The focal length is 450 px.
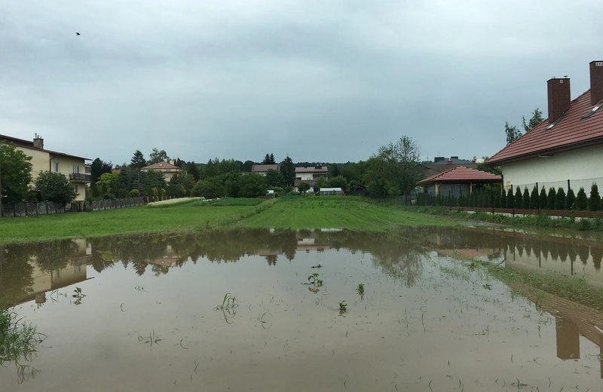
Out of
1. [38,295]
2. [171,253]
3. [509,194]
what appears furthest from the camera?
[509,194]

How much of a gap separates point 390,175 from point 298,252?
3829 cm

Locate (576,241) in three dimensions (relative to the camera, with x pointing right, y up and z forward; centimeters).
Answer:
(871, -144, 1409)

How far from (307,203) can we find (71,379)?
169 feet

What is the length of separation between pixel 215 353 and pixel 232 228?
60.5 feet

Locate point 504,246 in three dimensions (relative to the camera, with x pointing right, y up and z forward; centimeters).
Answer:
(627, -155, 1376)

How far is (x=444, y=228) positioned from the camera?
71.8ft

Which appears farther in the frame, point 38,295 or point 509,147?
point 509,147

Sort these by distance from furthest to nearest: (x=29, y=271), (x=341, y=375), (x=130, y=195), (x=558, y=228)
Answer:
(x=130, y=195) > (x=558, y=228) > (x=29, y=271) > (x=341, y=375)

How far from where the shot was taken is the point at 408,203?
47906mm

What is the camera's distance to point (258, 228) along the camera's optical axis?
22.8 meters

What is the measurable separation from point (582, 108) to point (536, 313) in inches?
869

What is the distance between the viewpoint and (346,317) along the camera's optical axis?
19.8 ft

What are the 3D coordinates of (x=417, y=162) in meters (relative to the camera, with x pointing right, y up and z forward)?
(13.11, 3.78, 50.16)

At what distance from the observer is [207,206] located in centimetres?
5728

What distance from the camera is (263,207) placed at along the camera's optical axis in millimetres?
43719

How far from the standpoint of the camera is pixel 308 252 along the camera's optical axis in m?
13.7

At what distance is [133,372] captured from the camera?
4391 millimetres

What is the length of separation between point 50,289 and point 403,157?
45086 mm

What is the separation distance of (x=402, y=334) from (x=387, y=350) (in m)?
0.57

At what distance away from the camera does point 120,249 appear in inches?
590

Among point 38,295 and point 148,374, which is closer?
point 148,374

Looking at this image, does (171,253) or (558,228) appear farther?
(558,228)
